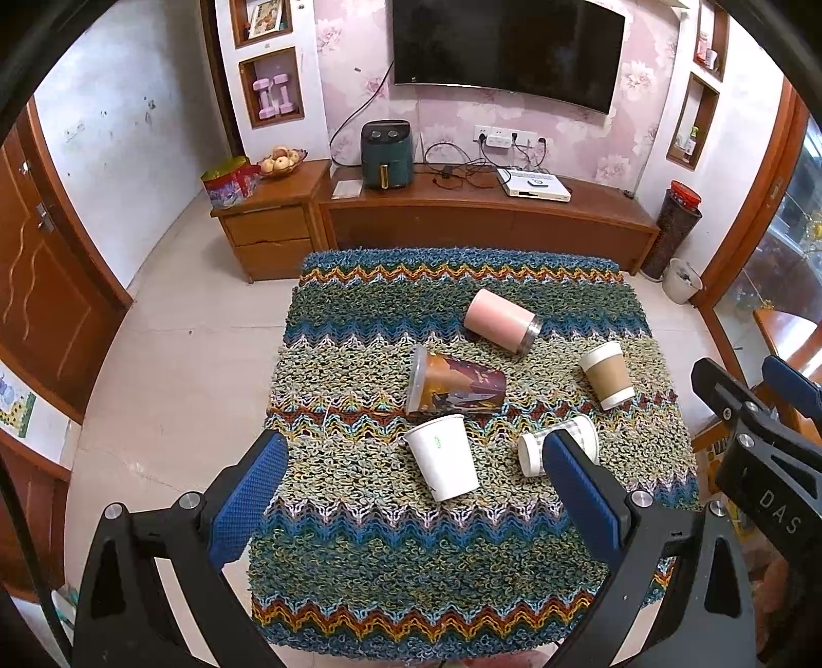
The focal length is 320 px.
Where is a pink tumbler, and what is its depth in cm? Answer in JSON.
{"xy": [501, 320], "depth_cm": 42.4}
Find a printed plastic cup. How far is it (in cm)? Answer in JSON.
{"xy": [455, 383], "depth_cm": 35.7}
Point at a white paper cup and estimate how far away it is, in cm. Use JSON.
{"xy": [443, 458], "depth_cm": 31.5}
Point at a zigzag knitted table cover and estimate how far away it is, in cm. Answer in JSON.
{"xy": [411, 566], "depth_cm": 29.7}
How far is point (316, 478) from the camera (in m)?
0.357
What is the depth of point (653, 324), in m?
1.325
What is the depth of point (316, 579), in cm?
28.4
